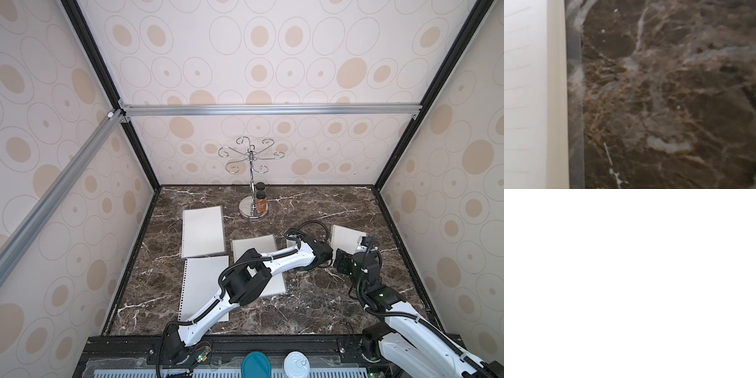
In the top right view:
Prompt: What's the distance to the surface at column 685, row 102 from the camera position?
[A] 11.6cm
[B] 17.3cm
Response: A

Prompt: Estimate how far from the lens the surface at column 625, row 170 is.
[A] 11.4cm
[B] 18.2cm
Response: A

Prompt: How far is the surface at column 706, row 35 from where the picture was taken?
[A] 20.2cm
[B] 12.0cm
Response: B

Prompt: What's the range from the camera to the surface at column 537, row 88?
[A] 7.2cm
[B] 12.2cm
[C] 4.3cm
[D] 20.6cm
Response: B

Prompt: What is the distance between the surface at column 537, row 88 and the surface at column 706, row 35, measured point to point?
[A] 7.5cm
[B] 4.0cm
[C] 14.0cm
[D] 2.2cm
Response: A

